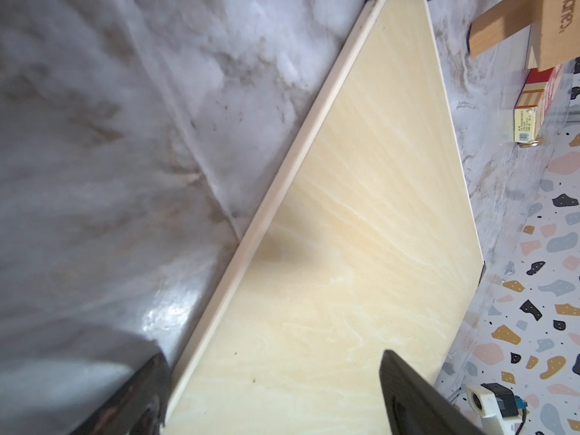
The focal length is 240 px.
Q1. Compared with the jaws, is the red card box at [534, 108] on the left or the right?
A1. right

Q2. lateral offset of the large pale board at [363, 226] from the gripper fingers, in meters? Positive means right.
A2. 0.057

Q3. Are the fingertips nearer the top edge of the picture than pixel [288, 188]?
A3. no

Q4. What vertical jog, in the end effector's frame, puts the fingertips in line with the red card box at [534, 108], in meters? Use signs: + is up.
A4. 0.071

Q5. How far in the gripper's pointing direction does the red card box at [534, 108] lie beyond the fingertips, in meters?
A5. 0.250

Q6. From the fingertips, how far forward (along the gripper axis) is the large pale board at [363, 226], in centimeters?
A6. 7.8

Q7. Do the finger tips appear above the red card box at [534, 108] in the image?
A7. no

